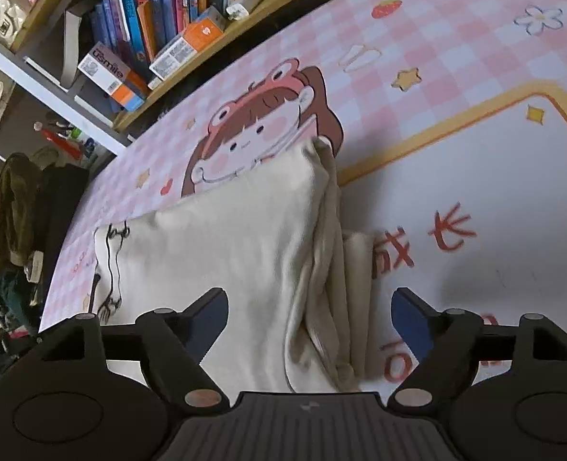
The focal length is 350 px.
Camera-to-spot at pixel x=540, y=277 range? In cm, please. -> 13.6 centimetres
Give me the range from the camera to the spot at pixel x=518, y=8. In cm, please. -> 20.4 centimetres
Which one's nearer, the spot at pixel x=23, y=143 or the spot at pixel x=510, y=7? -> The spot at pixel x=510, y=7
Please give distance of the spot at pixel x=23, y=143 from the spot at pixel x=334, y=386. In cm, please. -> 111.2 centimetres
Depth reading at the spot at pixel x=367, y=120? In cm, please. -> 26.0 centimetres
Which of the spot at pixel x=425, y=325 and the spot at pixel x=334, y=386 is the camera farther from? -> The spot at pixel x=334, y=386
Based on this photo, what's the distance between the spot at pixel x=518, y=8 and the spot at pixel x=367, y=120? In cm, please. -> 16.9 centimetres
